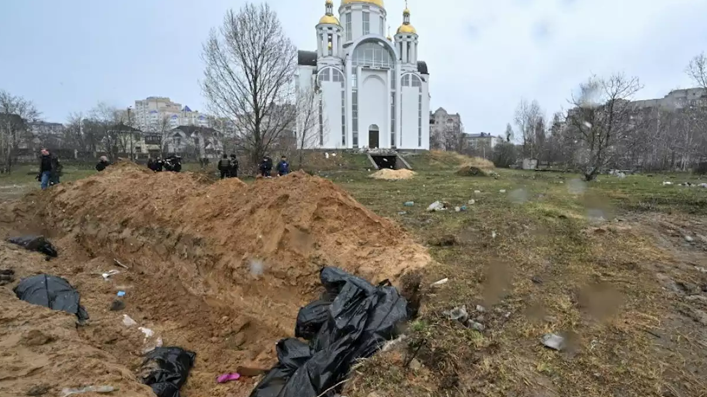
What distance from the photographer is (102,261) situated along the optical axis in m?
6.66

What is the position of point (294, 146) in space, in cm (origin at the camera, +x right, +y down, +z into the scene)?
(-467, -419, 2794)

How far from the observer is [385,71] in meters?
37.1

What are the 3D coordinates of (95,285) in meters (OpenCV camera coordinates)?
(-4.05, 1.37, 5.56)

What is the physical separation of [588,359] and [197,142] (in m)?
54.5

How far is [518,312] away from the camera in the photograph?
3561 millimetres

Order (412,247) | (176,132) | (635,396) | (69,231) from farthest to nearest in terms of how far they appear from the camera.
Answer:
(176,132), (69,231), (412,247), (635,396)

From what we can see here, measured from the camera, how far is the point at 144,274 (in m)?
6.13

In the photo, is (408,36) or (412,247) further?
(408,36)

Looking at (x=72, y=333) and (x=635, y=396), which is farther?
(x=72, y=333)

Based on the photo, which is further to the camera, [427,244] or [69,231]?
[69,231]

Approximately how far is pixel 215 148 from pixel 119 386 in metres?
43.5

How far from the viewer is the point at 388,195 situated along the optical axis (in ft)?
40.9

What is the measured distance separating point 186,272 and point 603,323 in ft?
18.6

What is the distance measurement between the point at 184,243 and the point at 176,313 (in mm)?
1167

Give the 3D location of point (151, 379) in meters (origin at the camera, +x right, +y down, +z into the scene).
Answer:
(-2.11, 1.89, 3.68)

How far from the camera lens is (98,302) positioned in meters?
5.12

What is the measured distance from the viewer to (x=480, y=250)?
555 cm

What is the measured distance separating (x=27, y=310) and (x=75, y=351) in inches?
50.3

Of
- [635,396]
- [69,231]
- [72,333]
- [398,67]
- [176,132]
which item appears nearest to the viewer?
[635,396]

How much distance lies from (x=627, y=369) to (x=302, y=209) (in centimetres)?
425

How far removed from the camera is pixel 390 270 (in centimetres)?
476

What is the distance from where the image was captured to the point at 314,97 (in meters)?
31.1
